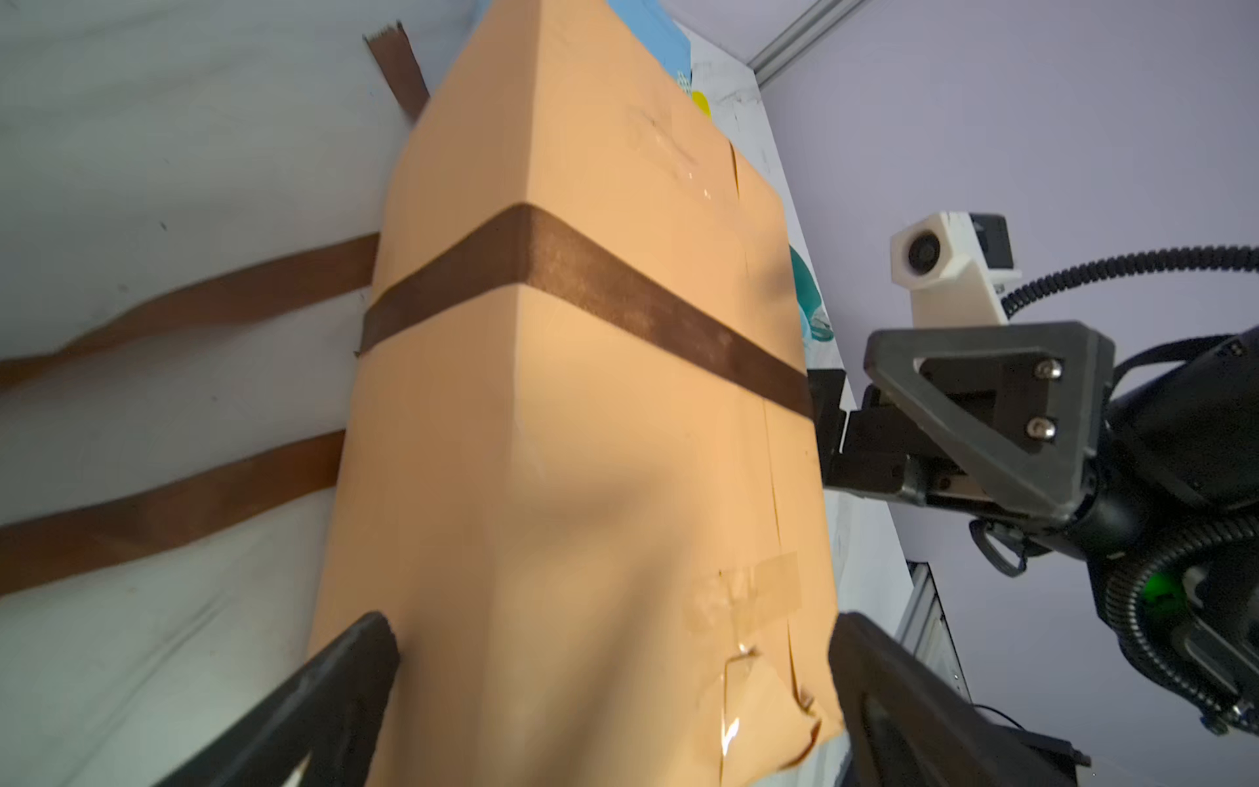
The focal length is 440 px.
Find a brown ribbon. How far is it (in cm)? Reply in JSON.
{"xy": [168, 515], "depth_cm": 15.0}
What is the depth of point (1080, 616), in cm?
54.8
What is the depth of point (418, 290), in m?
0.138
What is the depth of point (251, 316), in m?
0.177
